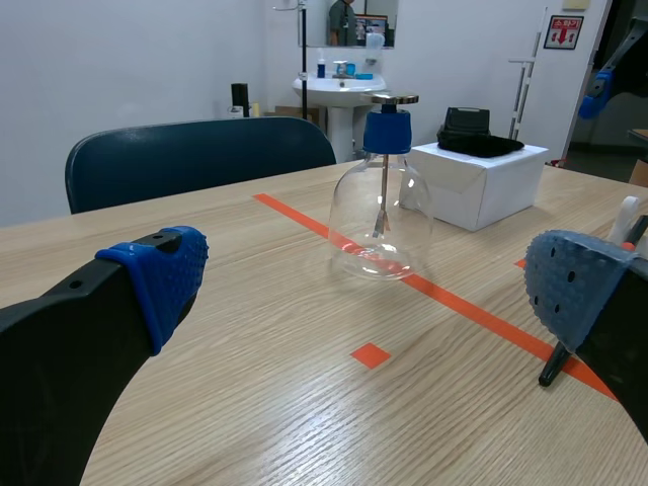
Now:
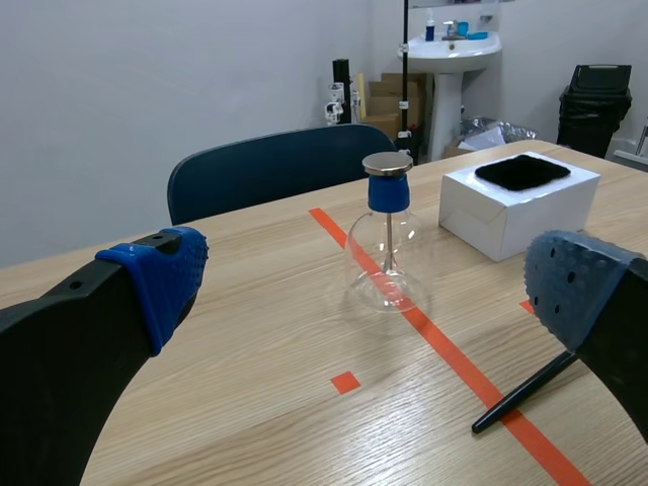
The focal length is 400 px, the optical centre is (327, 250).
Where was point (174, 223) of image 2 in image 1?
[75, 209]
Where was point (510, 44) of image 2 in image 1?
[393, 85]
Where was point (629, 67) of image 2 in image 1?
[488, 111]
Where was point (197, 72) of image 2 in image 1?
[77, 80]
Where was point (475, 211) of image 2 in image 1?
[446, 180]
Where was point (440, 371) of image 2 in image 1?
[473, 330]
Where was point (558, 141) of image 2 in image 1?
hidden
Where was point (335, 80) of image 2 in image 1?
[234, 103]
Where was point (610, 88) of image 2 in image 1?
[476, 127]
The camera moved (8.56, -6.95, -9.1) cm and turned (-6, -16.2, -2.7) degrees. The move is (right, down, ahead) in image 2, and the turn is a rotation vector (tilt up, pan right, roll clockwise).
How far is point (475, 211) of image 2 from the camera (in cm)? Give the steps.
Same point in image 1: (446, 180)
Lens distortion: small
Corrected for the turn = (446, 180) rotated by (6, 16.2, 2.7) degrees = (595, 132)
Disparity in x = 595 - 475 = 120 px
Pixels from centre = 595 - 327 = 268 px
Depth = (focal length × move right - pixels from centre × move ahead) / disparity = (400 × 8.56 - 268 × (-9.1)) / 120 = (3424 - (-2438.8)) / 120 = 5862.8 / 120 = 48.9 cm
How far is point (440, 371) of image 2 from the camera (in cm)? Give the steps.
Same point in image 1: (473, 330)
Lens distortion: small
Corrected for the turn = (473, 330) rotated by (6, 16.2, 2.7) degrees = (612, 307)
Disparity in x = 612 - 440 = 172 px
Pixels from centre = 612 - 327 = 285 px
Depth = (focal length × move right - pixels from centre × move ahead) / disparity = (400 × 8.56 - 285 × (-9.1)) / 172 = (3424 - (-2593.5)) / 172 = 6017.5 / 172 = 35.0 cm
